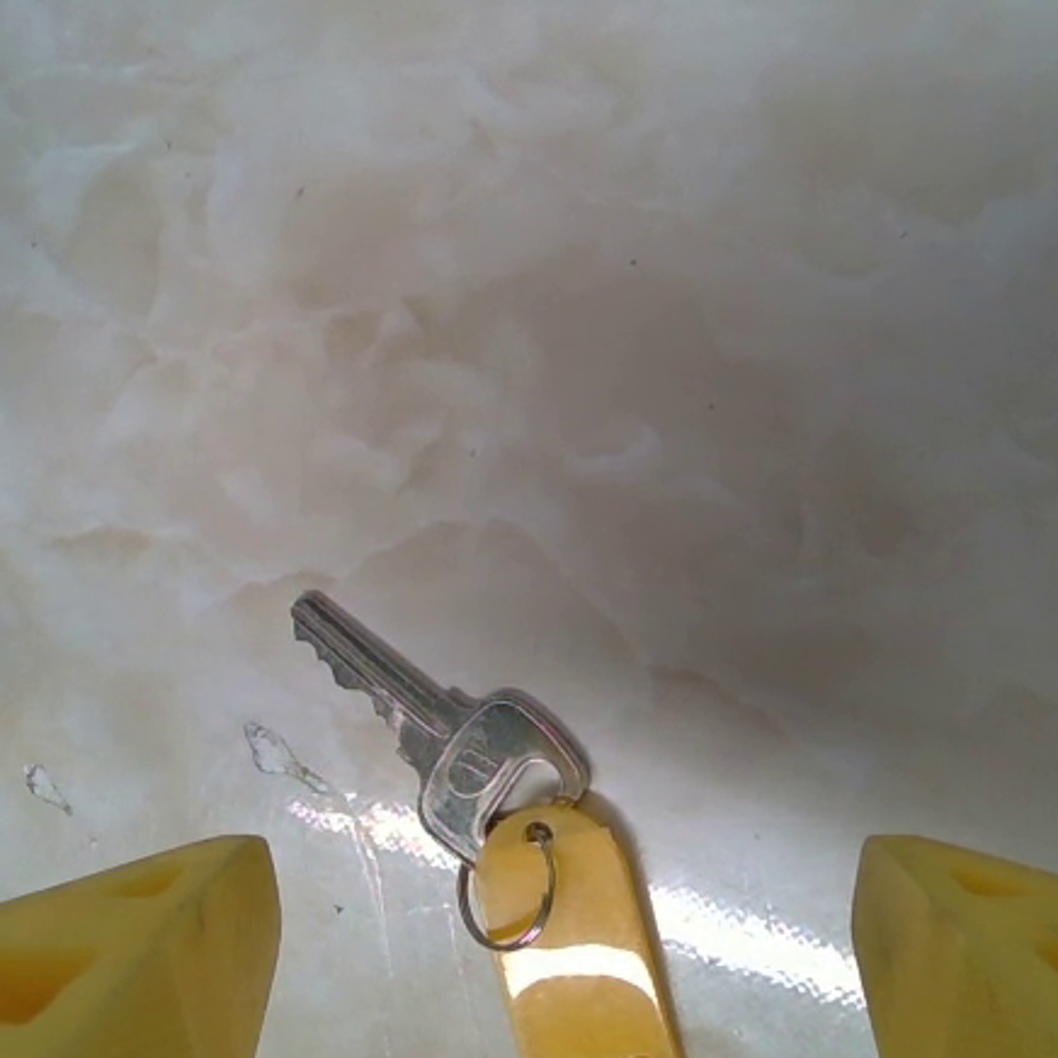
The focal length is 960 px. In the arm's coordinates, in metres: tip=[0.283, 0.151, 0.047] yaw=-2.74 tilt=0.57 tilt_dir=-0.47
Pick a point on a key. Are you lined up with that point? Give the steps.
Key: at (503, 768)
Where the gripper would land: (672, 777)
Gap right in the picture ≈ -0.025 m
Gap up in the picture ≈ -0.002 m
Picture right, in the arm's axes = (cos(yaw), sin(yaw)) = (cos(-2.74), sin(-2.74)) = (-0.920, -0.391)
Picture up, in the arm's axes = (-sin(yaw), cos(yaw)) = (0.391, -0.920)
Move = gap right × picture right + gap up × picture up = -0.025 × (-0.920, -0.391) + (-0.002) × (0.391, -0.920) = (0.022, 0.012) m
Goal = tip + move = (0.283, 0.151) + (0.022, 0.012) = (0.305, 0.163) m
Length of the move = √(0.022² + 0.012²) = 0.025 m
Lined up (within 0.02 m)? 0.025 ≥ 0.02, so no
